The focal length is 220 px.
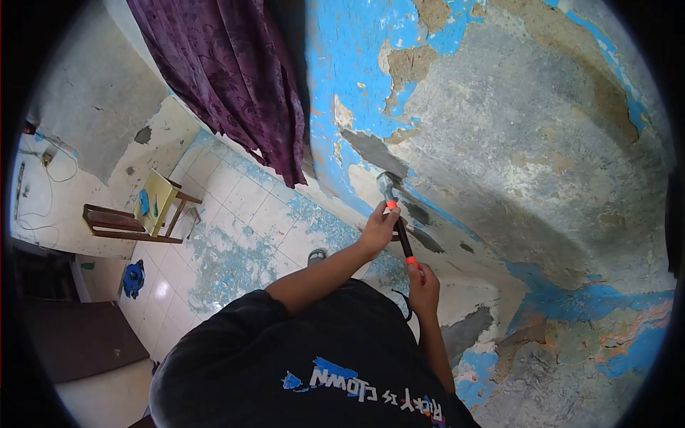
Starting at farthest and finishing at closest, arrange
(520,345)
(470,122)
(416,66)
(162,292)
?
1. (162,292)
2. (520,345)
3. (470,122)
4. (416,66)

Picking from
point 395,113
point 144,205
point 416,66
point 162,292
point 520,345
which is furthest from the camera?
point 162,292

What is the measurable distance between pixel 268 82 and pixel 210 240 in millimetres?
1577

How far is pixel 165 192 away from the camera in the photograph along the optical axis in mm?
1127

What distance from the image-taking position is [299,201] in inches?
61.76

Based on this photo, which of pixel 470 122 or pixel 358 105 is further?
pixel 358 105

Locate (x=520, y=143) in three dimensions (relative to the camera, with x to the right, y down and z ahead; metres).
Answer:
(0.215, -0.098, 0.197)

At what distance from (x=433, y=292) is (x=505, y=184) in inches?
10.91

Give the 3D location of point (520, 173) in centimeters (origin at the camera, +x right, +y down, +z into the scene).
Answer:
(24.5, -6.9, 23.4)

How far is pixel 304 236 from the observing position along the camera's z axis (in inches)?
59.75

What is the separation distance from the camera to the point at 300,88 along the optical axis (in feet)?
1.225

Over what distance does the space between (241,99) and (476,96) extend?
18.35 inches

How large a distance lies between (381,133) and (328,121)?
0.133m

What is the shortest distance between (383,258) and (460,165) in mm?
1235

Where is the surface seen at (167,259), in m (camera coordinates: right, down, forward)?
(-1.660, 0.344, 1.493)

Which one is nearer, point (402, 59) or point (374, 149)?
point (402, 59)

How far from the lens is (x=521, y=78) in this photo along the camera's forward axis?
0.127 metres

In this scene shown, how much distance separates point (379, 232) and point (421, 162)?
167mm

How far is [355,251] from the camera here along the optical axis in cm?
43.2

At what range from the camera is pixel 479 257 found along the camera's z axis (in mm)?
581

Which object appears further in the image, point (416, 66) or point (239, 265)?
point (239, 265)

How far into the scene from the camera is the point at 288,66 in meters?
0.311

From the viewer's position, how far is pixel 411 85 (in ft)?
0.766
